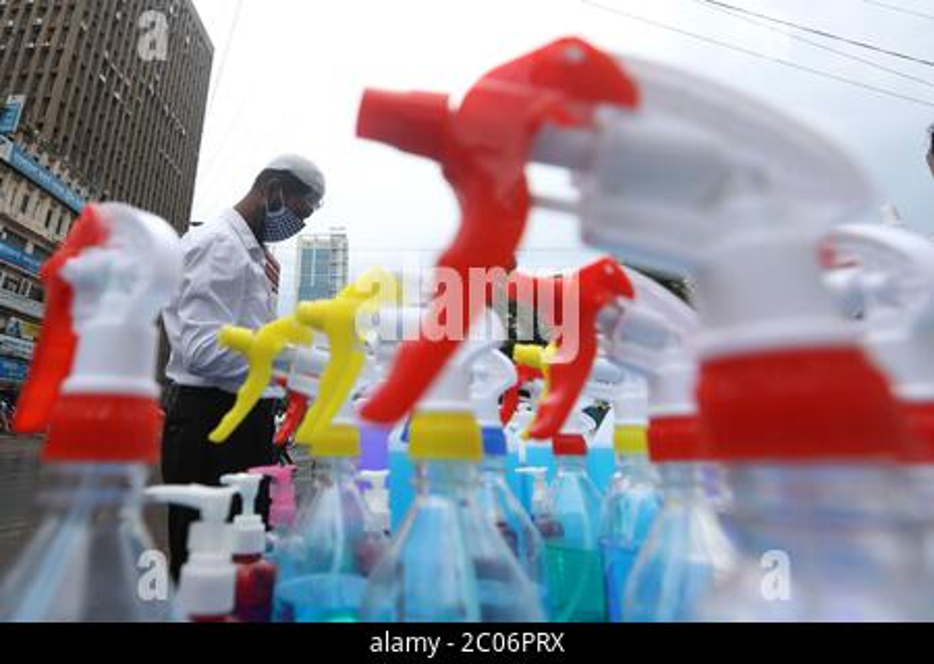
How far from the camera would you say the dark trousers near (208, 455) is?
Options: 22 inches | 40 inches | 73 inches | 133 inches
73 inches
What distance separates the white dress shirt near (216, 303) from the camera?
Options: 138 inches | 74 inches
74 inches
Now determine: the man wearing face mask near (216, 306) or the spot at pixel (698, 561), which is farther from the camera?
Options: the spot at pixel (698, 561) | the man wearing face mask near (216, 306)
the man wearing face mask near (216, 306)
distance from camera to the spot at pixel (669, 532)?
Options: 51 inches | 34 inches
34 inches
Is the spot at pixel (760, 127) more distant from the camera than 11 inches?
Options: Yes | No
Yes
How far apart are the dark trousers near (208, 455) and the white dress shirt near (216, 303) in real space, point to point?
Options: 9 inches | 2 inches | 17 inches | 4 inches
17 inches
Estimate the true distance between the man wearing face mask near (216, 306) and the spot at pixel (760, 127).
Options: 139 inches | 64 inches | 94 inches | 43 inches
64 inches
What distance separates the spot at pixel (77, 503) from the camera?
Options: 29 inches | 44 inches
29 inches
